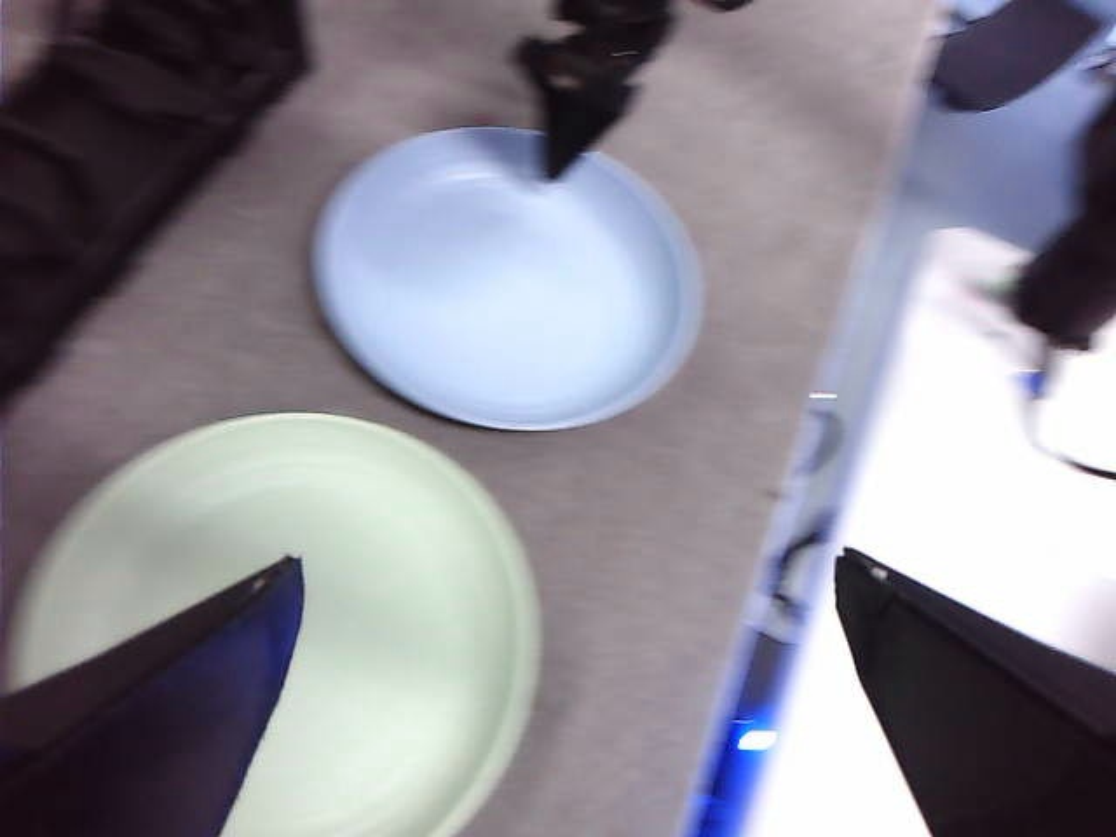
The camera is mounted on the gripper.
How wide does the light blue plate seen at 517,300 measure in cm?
21.8cm

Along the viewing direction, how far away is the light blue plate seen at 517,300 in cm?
44.4cm

